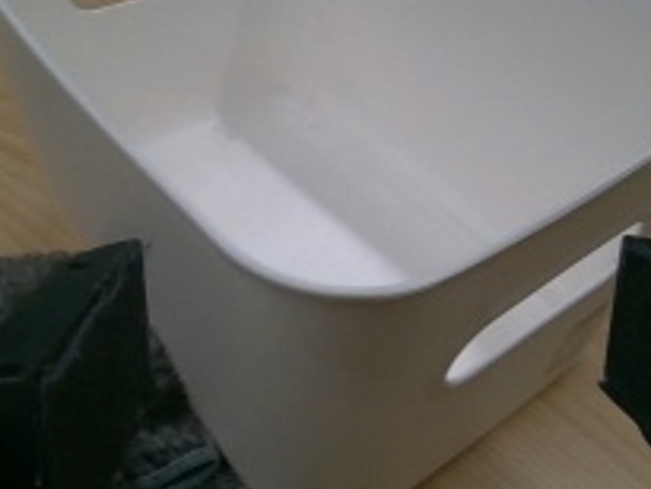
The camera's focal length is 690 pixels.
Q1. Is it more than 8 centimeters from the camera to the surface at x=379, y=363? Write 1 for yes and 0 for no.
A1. 1

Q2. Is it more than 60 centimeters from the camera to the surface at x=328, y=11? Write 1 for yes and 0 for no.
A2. 0

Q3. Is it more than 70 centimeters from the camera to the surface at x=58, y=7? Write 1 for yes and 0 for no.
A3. 0

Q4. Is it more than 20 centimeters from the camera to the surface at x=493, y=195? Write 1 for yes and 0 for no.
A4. 1

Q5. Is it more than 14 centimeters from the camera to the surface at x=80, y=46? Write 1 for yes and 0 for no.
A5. 1

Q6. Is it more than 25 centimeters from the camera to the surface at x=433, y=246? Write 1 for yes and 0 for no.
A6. 1

